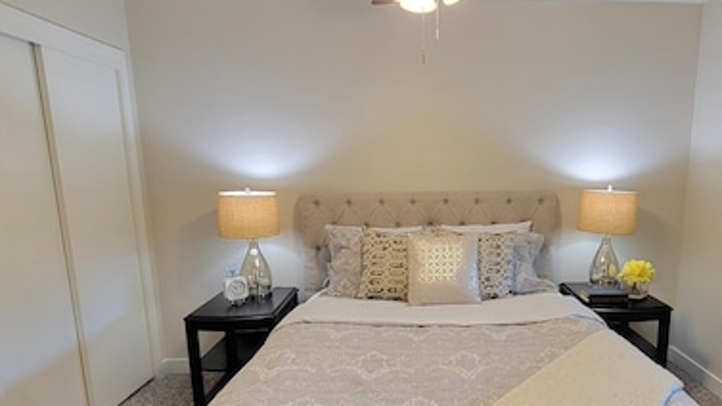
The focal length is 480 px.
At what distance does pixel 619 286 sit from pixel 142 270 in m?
3.10

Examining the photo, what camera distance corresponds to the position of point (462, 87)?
125 inches

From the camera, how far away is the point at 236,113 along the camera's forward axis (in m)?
3.36

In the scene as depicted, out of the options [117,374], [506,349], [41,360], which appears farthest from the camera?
[117,374]

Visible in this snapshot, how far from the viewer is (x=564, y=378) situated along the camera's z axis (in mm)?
1540

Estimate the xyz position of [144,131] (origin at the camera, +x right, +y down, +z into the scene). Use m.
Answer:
(-1.32, -0.43, 3.44)

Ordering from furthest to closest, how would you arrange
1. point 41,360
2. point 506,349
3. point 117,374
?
point 117,374, point 41,360, point 506,349

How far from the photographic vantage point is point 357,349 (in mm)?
2022

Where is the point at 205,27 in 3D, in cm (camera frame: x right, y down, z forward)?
(-91, -106, 335)

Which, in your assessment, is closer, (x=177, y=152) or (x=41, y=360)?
(x=41, y=360)

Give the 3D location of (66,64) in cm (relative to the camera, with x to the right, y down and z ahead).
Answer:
(-146, -68, 289)

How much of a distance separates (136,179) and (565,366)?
9.31ft

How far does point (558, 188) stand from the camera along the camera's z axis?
316 cm

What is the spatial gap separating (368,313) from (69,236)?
5.28 feet

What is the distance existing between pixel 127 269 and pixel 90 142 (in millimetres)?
778

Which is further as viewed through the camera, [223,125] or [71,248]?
[223,125]

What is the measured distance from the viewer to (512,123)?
317cm

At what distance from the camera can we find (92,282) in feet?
9.74

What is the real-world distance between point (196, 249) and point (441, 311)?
71.3 inches

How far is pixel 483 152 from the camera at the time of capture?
3205mm

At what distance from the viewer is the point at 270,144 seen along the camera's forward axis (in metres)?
3.35

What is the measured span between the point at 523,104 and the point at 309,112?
55.5 inches

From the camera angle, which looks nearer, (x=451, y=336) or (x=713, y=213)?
(x=451, y=336)
